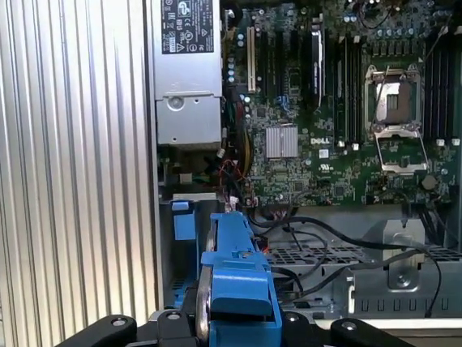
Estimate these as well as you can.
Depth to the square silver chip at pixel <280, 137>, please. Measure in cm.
44.8 cm
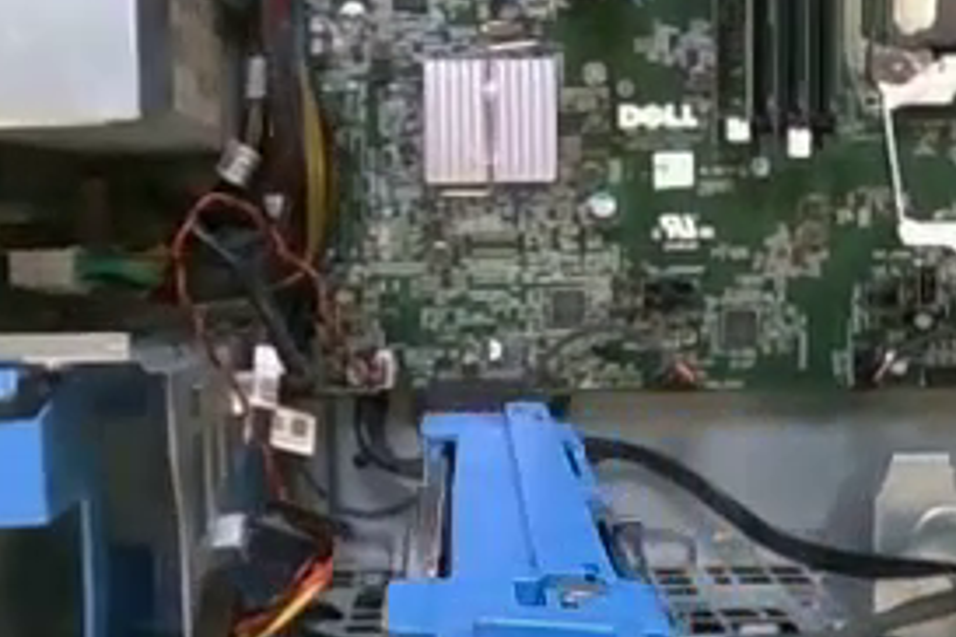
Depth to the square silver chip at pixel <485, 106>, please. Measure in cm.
46.0 cm
